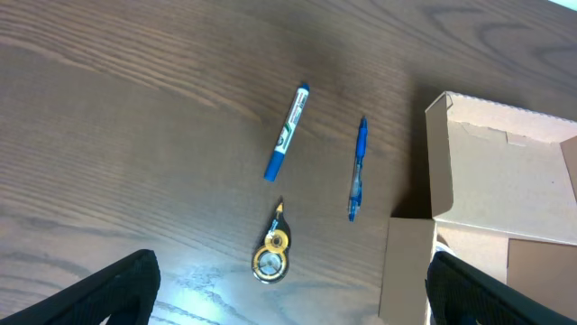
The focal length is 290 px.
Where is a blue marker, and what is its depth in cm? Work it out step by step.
Pixel: (273, 167)
Opposite edges: (268, 179), (306, 84)
Size in pixels = √((306 - 268)² + (179 - 84)²) = 102 px
Actual size ≈ 14.0 cm
Distance = focal length · actual size / size in pixels = 290 · 14.0 / 102 = 39.8 cm
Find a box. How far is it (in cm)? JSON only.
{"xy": [503, 147], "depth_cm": 34.0}
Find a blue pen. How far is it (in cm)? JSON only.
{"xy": [355, 199], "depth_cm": 39.5}
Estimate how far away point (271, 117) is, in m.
0.397
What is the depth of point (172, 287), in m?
0.351
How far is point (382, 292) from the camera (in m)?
0.382
